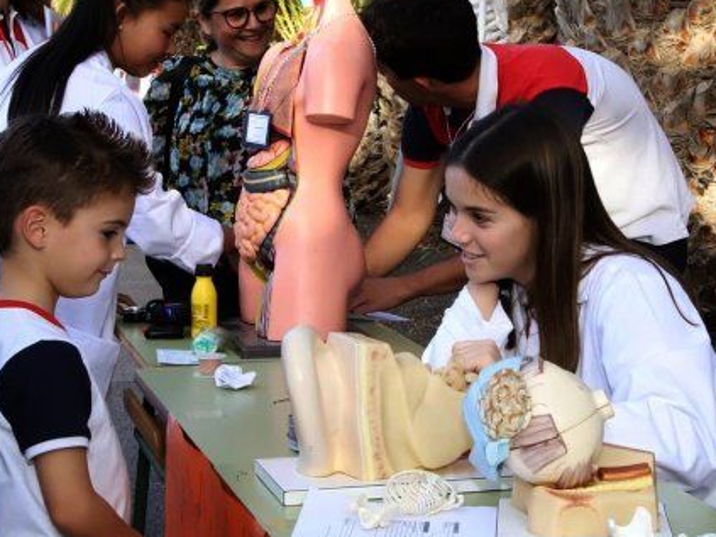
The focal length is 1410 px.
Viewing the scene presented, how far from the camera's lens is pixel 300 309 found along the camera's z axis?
11.3 feet

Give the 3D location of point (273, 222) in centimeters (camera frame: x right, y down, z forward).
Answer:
(-21, -11, 347)

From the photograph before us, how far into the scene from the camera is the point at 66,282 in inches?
91.2

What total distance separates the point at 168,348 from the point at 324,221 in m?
0.56

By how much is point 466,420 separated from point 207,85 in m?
2.78

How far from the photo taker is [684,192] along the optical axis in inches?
145

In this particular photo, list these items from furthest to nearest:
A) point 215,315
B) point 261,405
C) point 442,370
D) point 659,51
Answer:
point 659,51
point 215,315
point 261,405
point 442,370

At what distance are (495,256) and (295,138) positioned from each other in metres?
1.09

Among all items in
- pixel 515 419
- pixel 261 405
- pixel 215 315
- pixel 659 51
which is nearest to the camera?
pixel 515 419

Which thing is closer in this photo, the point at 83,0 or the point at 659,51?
the point at 83,0

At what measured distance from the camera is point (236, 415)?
292 cm

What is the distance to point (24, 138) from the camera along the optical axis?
7.68 feet

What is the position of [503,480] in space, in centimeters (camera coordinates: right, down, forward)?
(24, 35, 231)

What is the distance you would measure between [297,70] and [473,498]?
143 cm

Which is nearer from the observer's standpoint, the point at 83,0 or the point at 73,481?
the point at 73,481

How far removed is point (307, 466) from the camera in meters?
2.36

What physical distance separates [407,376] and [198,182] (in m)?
2.41

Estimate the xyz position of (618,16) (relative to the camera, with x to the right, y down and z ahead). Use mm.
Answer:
(1372, -1328, 7387)

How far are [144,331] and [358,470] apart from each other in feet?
5.41

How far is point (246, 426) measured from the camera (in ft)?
9.31

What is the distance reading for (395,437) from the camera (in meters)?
2.29

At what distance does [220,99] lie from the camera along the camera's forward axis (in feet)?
15.1

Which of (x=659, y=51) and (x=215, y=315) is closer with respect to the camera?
(x=215, y=315)
